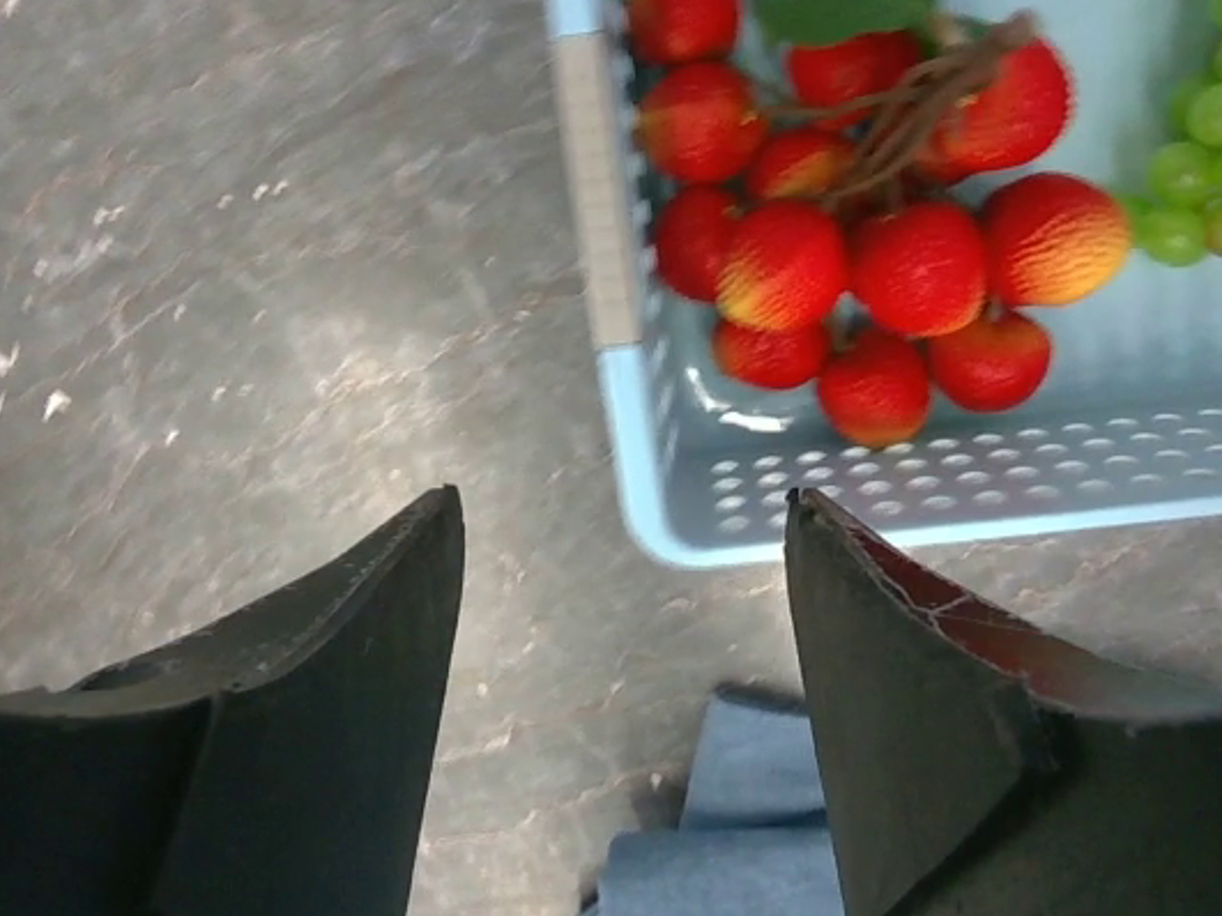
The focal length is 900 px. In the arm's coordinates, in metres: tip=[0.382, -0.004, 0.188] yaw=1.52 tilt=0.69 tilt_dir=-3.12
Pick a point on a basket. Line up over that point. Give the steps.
Basket: pixel (1209, 385)
Going straight down, the gripper lands at: (644, 393)
Offset right in the image ≈ 0.194 m
Offset up in the image ≈ -0.010 m
Image right, in the arm's axes = (cos(yaw), sin(yaw)) = (cos(1.52), sin(1.52)) = (0.051, 0.999)
Image up, in the arm's axes = (-sin(yaw), cos(yaw)) = (-0.999, 0.051)
Move = offset right * image right + offset up * image up = 0.194 * (0.051, 0.999) + (-0.010) * (-0.999, 0.051) = (0.020, 0.193) m
Target = tip + move = (0.382, -0.004) + (0.020, 0.193) = (0.402, 0.189) m
Distance to move = sqrt(0.020^2 + 0.193^2) = 0.194 m
Lined up to begin with (within 0.02 m)? 0.194 >= 0.02, so no
